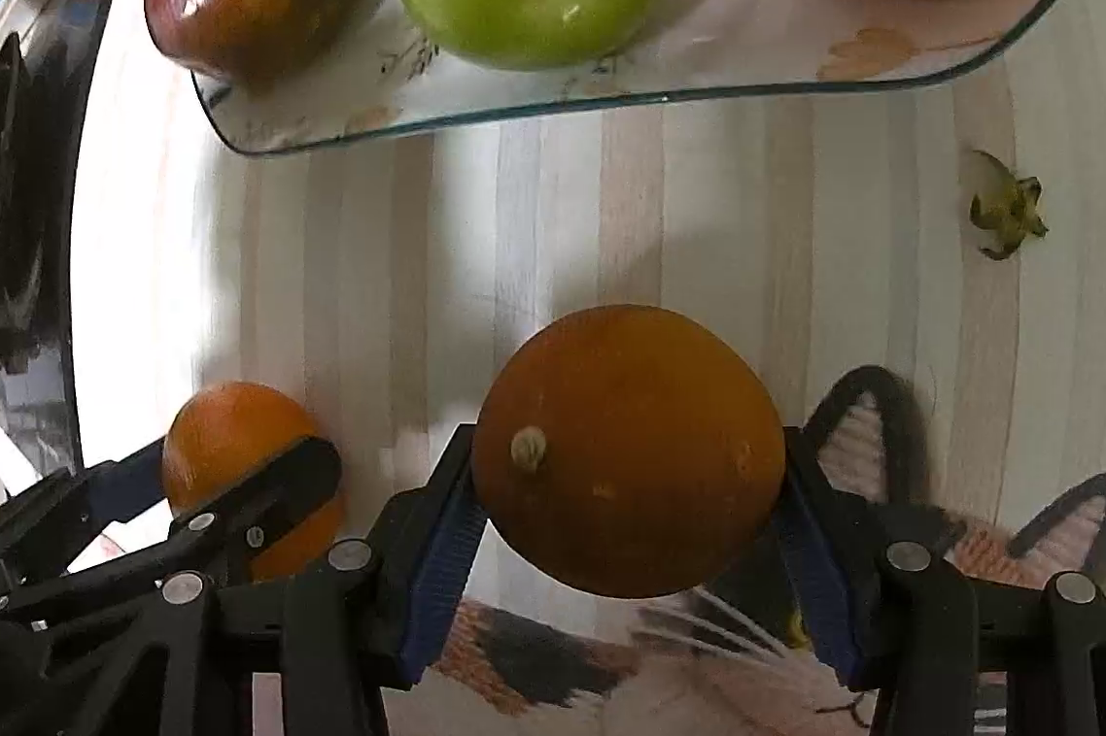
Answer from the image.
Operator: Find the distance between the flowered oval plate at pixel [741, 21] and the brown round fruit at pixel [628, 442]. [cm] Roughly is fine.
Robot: 9 centimetres
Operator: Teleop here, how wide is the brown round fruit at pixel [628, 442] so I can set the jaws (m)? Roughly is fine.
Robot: 0.05 metres
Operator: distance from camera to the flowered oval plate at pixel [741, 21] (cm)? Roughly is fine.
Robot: 12 centimetres
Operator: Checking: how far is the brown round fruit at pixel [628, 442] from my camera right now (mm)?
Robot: 85 millimetres
